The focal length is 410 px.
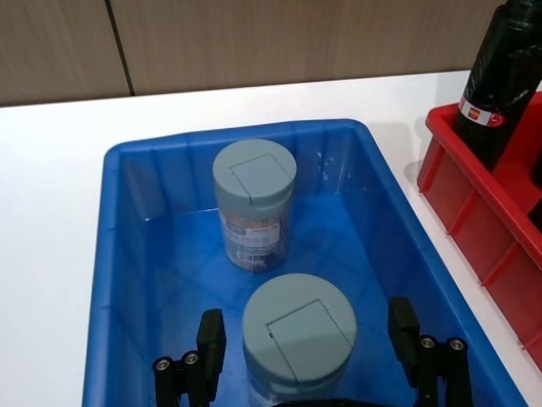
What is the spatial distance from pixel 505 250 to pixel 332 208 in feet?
0.40

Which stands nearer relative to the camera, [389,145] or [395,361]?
[395,361]

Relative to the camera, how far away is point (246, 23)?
367 mm

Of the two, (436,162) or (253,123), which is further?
(253,123)

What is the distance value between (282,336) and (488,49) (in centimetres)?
20.4

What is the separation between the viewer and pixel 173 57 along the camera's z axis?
37.5 centimetres

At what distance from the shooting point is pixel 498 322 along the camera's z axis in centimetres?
26.3

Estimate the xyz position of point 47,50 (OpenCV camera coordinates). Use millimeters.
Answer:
(-191, -131, 345)

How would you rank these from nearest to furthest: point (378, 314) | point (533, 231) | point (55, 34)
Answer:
point (533, 231), point (378, 314), point (55, 34)

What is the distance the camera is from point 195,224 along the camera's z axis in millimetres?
296

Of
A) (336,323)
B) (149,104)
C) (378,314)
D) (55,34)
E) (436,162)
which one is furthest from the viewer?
(149,104)

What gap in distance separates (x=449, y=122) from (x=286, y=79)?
0.19 m

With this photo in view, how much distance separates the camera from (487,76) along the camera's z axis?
0.779ft

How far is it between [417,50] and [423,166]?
7.22 inches

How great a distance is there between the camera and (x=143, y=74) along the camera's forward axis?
0.38m

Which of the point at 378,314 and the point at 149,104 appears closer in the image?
the point at 378,314

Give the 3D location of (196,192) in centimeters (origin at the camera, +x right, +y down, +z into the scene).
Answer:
(-5.3, -0.8, 29.0)

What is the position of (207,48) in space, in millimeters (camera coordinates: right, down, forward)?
(-60, -146, 376)

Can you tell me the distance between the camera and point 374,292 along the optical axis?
0.26 metres

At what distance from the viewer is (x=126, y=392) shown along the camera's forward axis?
18.4cm

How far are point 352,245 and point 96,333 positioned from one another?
175 millimetres

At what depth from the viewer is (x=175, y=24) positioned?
1.156 feet

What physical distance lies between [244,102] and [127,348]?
0.884 feet
